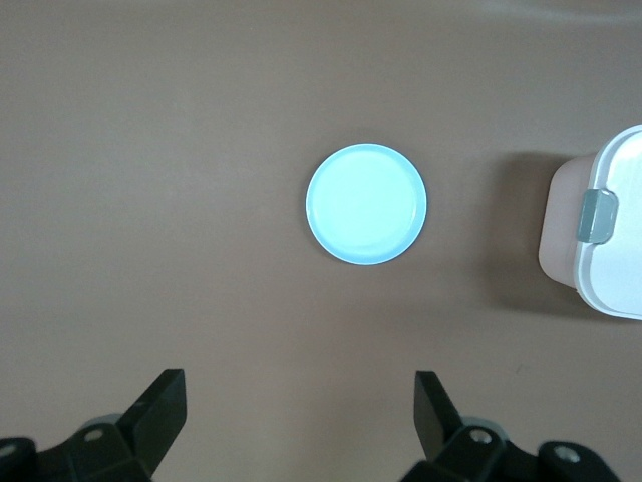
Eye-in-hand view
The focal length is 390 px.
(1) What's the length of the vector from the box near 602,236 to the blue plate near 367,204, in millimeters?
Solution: 310 mm
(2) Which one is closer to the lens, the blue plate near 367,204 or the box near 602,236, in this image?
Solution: the box
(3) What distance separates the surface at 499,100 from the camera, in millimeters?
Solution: 604 mm
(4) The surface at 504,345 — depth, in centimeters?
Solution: 64.1 cm
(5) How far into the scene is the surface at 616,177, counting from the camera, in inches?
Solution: 18.1 in
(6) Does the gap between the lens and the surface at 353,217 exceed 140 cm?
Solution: no
